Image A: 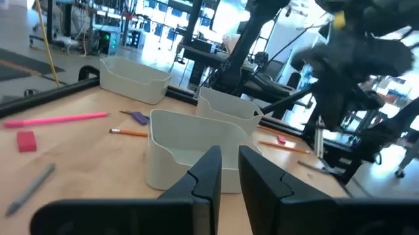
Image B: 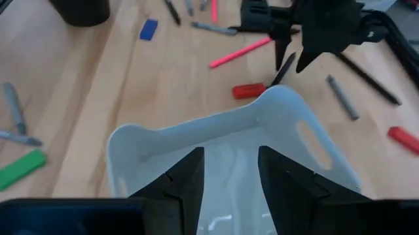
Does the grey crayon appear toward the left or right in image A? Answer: Left.
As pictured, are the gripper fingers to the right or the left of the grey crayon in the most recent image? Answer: Left.
